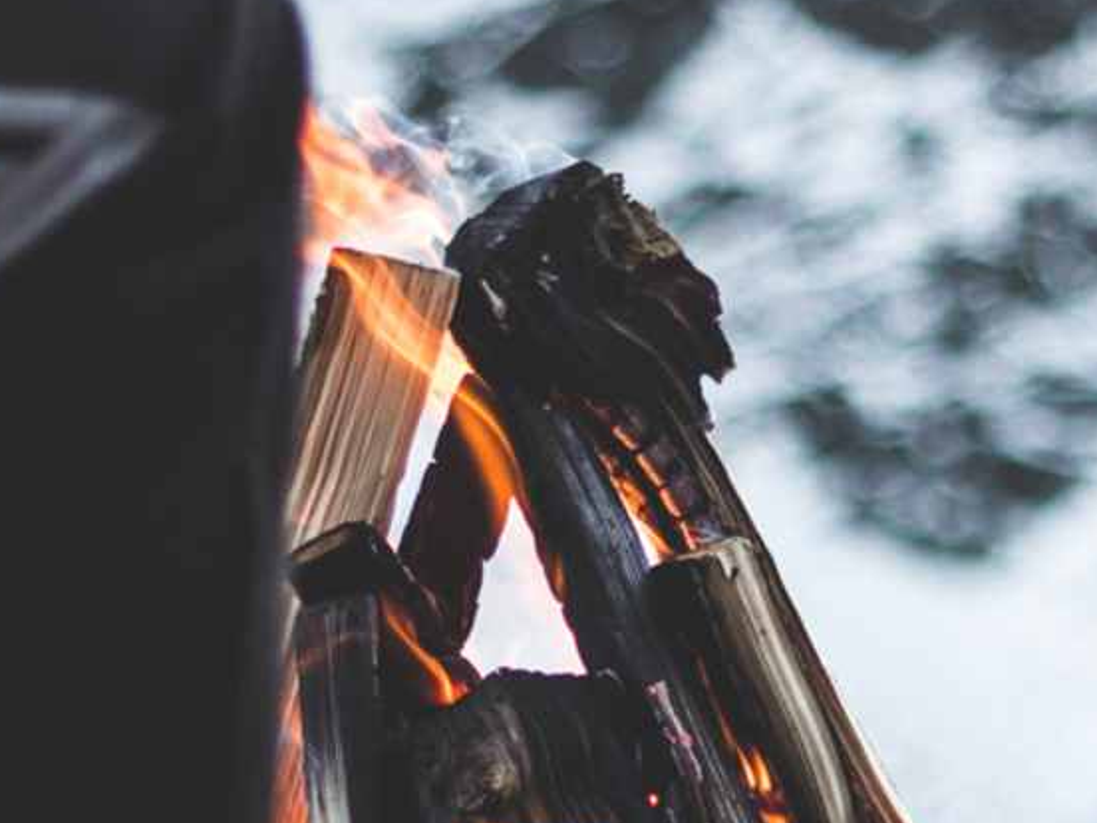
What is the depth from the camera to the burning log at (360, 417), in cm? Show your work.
Edge pixels: (359, 250), (295, 551)
Real size across the view ≈ 33.9 cm
Size in the image = √((359 - 295)² + (551 - 250)²) = 308 px
Focal length ≈ 2460 px
Distance from the camera = focal length · real size / size in the image = 2460 · 33.9 / 308 = 270.8 cm
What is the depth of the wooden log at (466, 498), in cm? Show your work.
Edge pixels: (471, 374), (455, 655)
Real size across the view ≈ 33.5 cm
Size in the image = √((471 - 455)² + (655 - 374)²) = 281 px
Distance from the camera = focal length · real size / size in the image = 2460 · 33.5 / 281 = 293.3 cm
